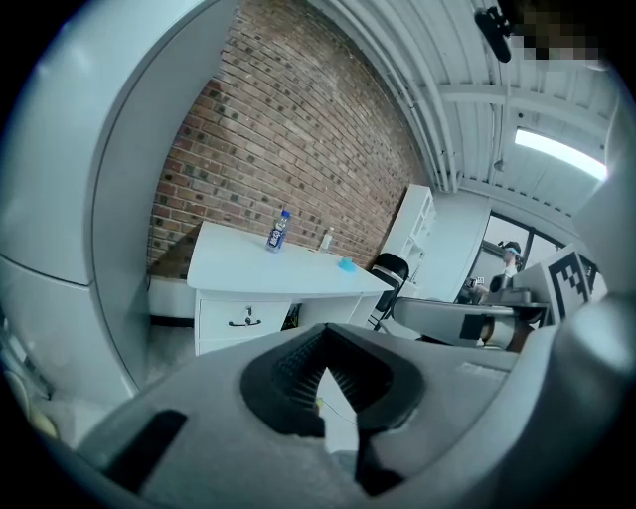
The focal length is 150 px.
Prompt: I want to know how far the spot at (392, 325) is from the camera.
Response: It's roughly 108.8cm from the lens.

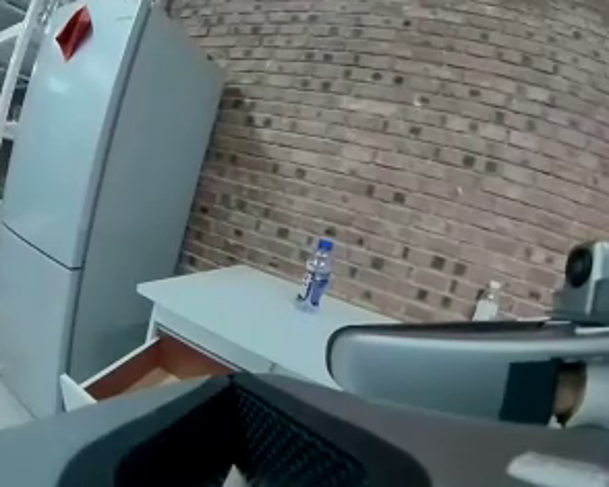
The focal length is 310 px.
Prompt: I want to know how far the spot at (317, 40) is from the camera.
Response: It's roughly 112.5cm from the lens.

